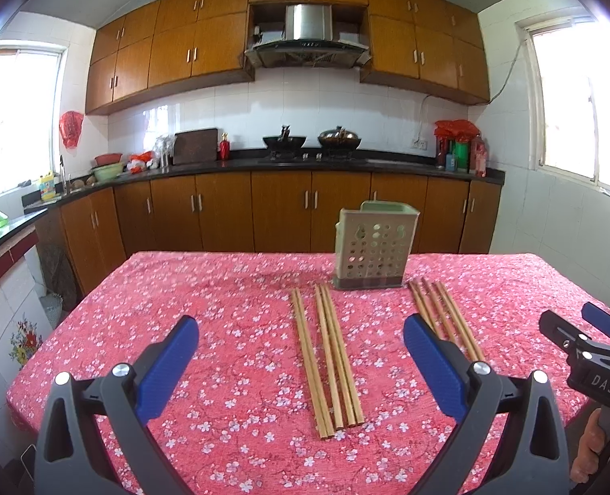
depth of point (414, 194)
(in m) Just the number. 1.6
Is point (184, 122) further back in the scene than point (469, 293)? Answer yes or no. Yes.
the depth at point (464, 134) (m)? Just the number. 1.7
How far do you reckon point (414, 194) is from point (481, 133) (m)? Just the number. 1.1
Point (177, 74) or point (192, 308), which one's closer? point (192, 308)
